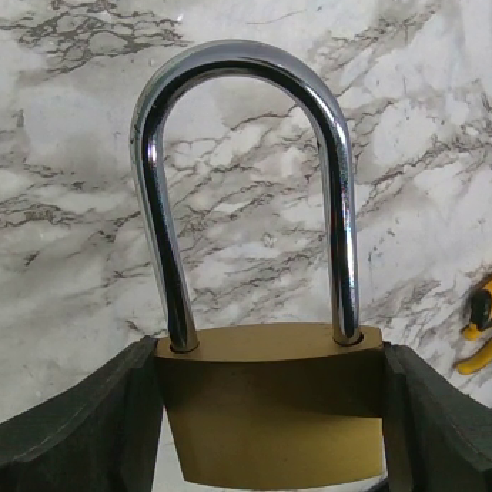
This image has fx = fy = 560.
(1) which is deeper the padlock located at [273, 402] or the chromed steel shackle located at [223, 57]
Solution: the padlock
(2) What would a ruler say the padlock located at [273, 402] is, lengthwise (mm)?
Solution: ~113 mm
(3) For my lab report, what is the width of the padlock located at [273, 402] (mm)?
Solution: ~47 mm
